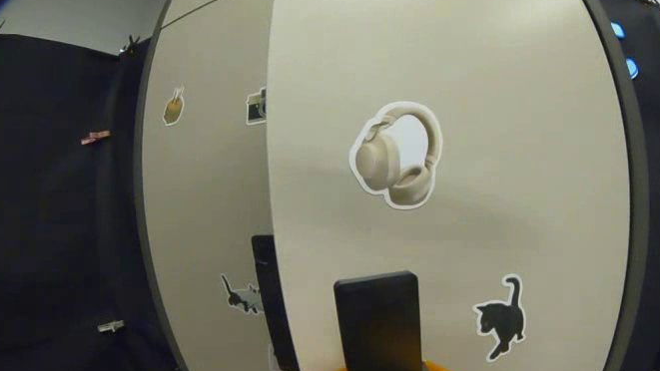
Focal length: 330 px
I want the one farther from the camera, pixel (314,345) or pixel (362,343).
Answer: pixel (314,345)
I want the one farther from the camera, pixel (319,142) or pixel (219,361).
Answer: pixel (219,361)
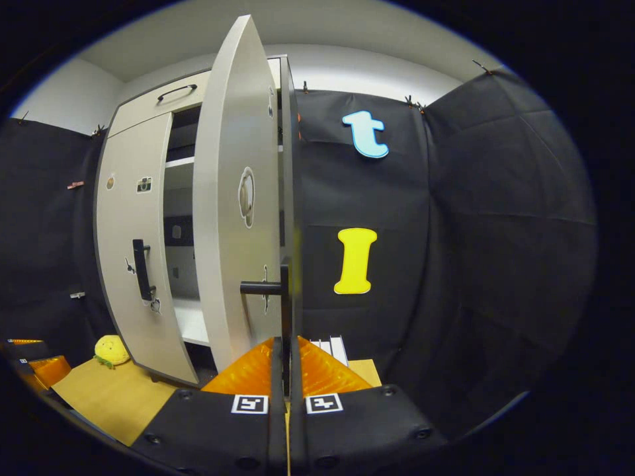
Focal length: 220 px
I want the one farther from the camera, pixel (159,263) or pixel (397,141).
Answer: pixel (397,141)
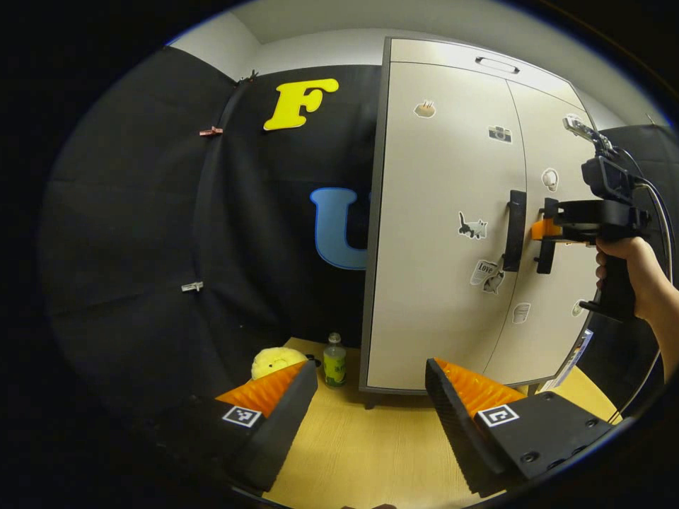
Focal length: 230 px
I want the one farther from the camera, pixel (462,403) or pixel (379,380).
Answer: pixel (379,380)
